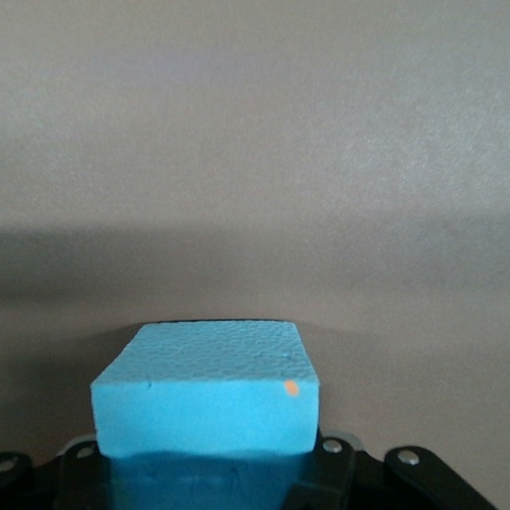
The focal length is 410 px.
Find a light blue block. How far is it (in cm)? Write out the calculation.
Location: (228, 388)
Edges: (91, 389), (318, 389)
Size in the image = 318 - 91 = 227 px
Actual size ≈ 5.6 cm
Depth = focal length * actual size / size in the image = 410 * 5.6 / 227 = 10.1 cm
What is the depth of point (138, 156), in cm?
15.9
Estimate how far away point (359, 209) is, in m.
0.161
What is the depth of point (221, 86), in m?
0.156
